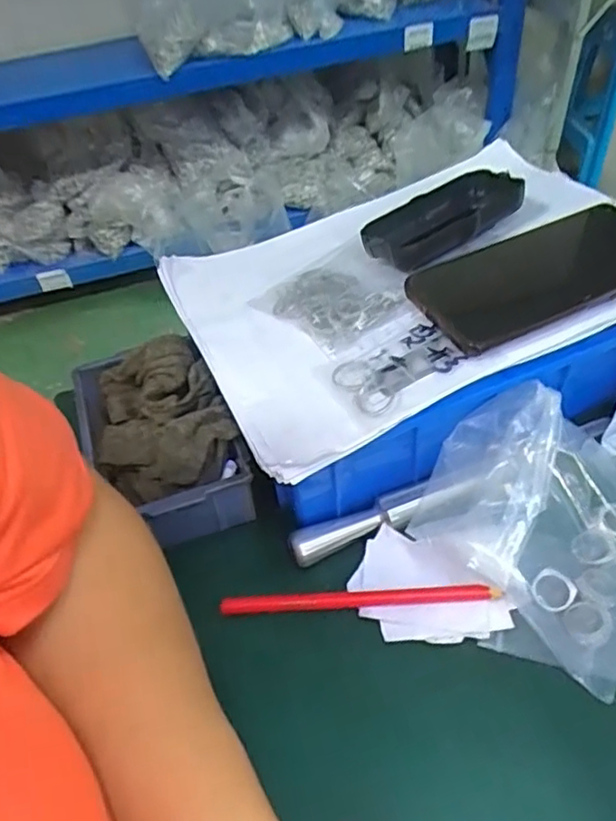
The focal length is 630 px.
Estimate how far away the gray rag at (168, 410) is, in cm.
41.8
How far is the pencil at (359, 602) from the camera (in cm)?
35.9
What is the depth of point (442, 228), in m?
0.41
